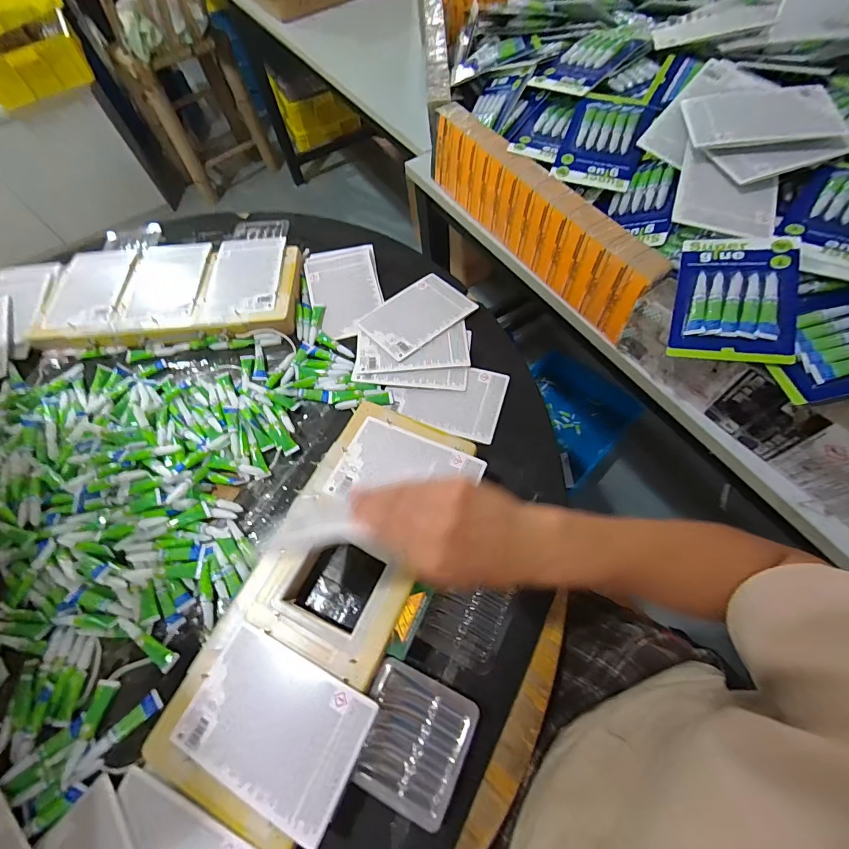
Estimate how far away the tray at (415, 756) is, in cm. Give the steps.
Edge pixels: (434, 679), (390, 809)
True span ≈ 13.3 cm
Span in the image = √((434 − 390)² + (809 − 679)²) = 137 px
Focal length ≈ 410 px
Distance = focal length × true span / span in the image = 410 × 13.3 / 137 = 39.8 cm
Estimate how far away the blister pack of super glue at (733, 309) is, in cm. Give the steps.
Edge pixels: (674, 301), (797, 301)
True span ≈ 14.2 cm
Span in the image = 797 − 674 = 123 px
Distance = focal length × true span / span in the image = 410 × 14.2 / 123 = 47.3 cm
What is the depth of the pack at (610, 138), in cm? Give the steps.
Edge pixels: (617, 102), (588, 186)
True span ≈ 13.7 cm
Span in the image = √((617 − 588)² + (186 − 102)²) = 89 px
Distance = focal length × true span / span in the image = 410 × 13.7 / 89 = 63.1 cm
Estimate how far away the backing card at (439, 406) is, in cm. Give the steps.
Edge pixels: (385, 388), (497, 421)
True span ≈ 16.8 cm
Span in the image = √((497 − 385)² + (421 − 388)²) = 117 px
Distance = focal length × true span / span in the image = 410 × 16.8 / 117 = 58.9 cm
